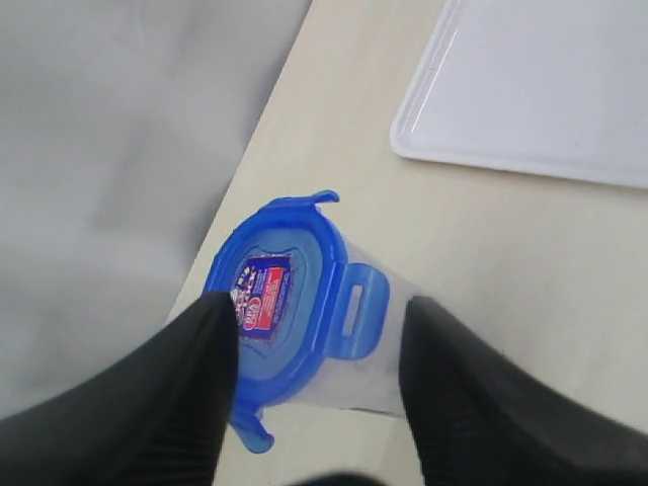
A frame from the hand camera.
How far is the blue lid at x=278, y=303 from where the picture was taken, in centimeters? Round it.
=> Estimated at 20 cm.
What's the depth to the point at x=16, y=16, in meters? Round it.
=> 0.44 m, roughly.
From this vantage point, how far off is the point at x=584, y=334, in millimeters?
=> The camera is 278 mm from the point at x=584, y=334.
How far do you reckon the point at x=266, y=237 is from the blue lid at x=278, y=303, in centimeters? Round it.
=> Close to 4 cm.
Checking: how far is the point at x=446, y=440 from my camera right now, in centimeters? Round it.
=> 9 cm, roughly.
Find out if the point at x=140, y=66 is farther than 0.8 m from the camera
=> No
